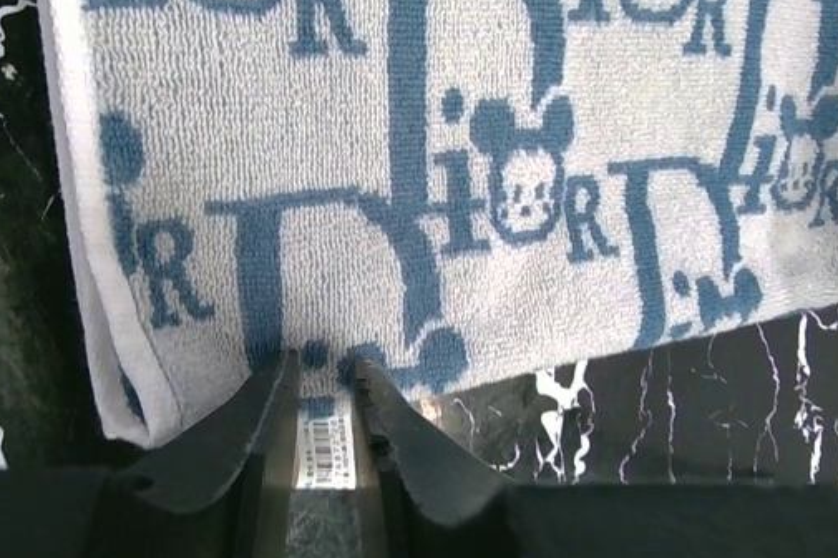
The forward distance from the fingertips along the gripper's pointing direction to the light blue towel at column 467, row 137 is 1.8 inches.
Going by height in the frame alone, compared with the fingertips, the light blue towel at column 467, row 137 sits higher.
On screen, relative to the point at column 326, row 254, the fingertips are lower.
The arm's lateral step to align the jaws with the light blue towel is 1.3 inches to the right.
